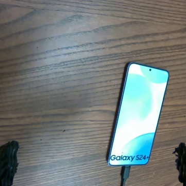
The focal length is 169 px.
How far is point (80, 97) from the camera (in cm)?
22.6
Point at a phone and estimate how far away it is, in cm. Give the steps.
Pixel: (139, 115)
Opposite edges: (126, 165), (148, 65)
Apparent span = √((148 − 126)² + (165 − 65)²) = 102 px
Real span ≈ 15.7 cm
Depth = focal length × real span / apparent span = 169 × 15.7 / 102 = 26.0 cm
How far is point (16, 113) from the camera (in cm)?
20.1
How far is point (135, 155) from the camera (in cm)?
26.5
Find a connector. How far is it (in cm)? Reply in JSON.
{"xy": [125, 175], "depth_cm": 27.0}
